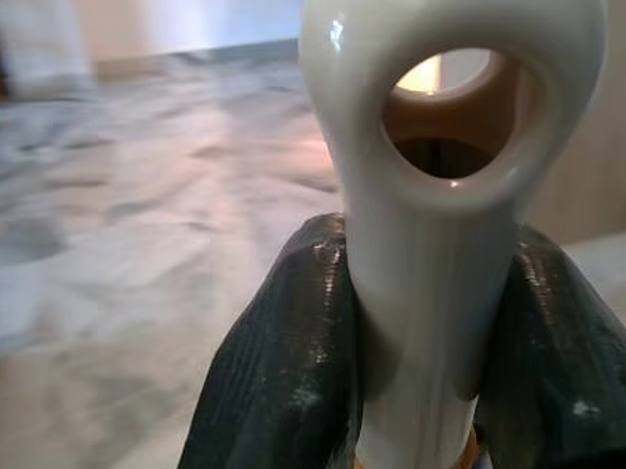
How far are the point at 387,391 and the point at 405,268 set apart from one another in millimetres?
24

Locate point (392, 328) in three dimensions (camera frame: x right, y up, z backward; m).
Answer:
(0.010, -0.012, -0.070)

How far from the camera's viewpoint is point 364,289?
0.229 feet

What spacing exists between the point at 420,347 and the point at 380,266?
0.044 ft

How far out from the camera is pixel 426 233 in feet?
0.197

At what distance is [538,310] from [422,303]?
16 mm

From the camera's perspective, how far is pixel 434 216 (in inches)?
2.31

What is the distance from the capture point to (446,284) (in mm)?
64

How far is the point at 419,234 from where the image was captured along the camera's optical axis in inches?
2.38

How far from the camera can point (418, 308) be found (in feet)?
0.220

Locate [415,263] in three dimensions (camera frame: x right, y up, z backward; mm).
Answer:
(11, -3, -63)

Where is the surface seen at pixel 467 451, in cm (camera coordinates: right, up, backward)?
(2.8, -3.9, -10.2)

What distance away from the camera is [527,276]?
7.5cm

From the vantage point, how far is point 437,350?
7.2 cm

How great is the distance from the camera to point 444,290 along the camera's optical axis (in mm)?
65
